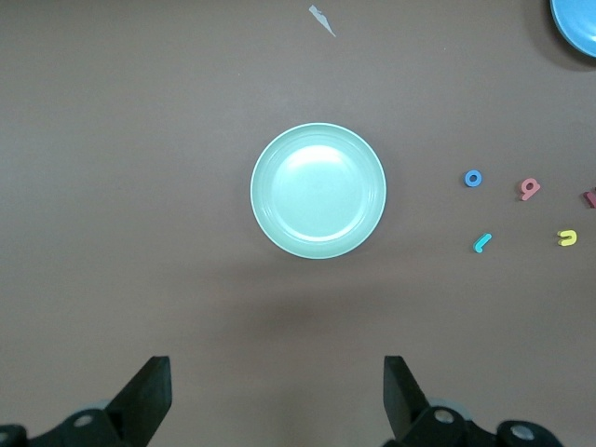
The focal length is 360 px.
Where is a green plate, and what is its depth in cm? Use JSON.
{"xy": [318, 183], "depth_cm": 54.5}
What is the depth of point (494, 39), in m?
0.517
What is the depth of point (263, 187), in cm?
53.6
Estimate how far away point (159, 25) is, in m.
0.519
